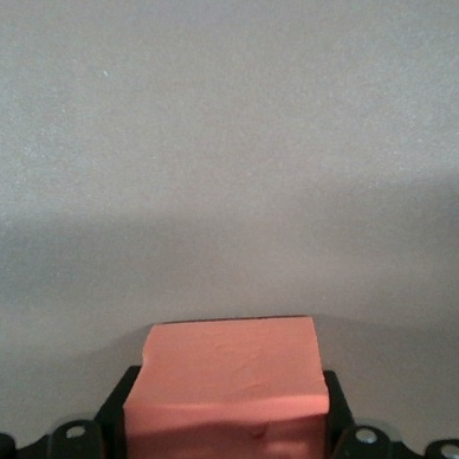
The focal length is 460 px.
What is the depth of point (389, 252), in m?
0.18
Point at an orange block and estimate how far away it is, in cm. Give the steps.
Location: (226, 407)
Edge pixels: (125, 414), (325, 414)
Size in the image = 325 - 125 = 200 px
Real size ≈ 5.4 cm
Distance from the camera = focal length * real size / size in the image = 460 * 5.4 / 200 = 12.4 cm
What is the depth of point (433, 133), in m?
0.17
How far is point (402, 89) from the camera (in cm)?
17.2
